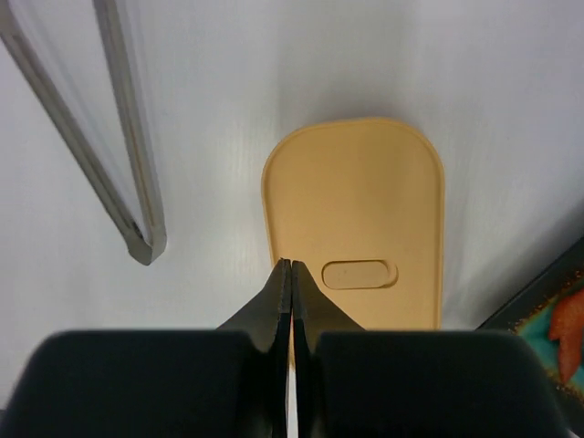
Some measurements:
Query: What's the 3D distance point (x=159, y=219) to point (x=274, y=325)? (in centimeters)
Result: 22.6 cm
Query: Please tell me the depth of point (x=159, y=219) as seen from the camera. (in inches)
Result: 11.1 in
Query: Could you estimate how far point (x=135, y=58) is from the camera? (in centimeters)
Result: 24.8 cm
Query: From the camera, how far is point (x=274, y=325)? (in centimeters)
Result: 8.3 cm
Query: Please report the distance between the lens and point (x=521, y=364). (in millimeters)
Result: 32 mm
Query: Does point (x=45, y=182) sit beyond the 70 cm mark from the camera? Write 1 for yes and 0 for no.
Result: 0
